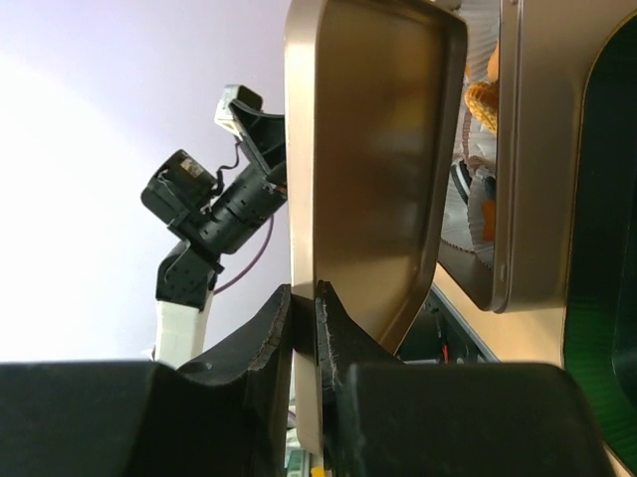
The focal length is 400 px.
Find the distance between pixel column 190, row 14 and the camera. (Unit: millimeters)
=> Approx. 677 millimeters.
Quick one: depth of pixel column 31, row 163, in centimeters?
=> Approx. 73.3 centimeters.
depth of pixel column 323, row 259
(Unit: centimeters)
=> Approx. 15.9 centimeters.
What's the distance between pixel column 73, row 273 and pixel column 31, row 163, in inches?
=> Approx. 8.8 inches.
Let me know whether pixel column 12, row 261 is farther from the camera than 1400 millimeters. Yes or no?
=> No.
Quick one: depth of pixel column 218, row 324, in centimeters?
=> Approx. 82.4 centimeters.
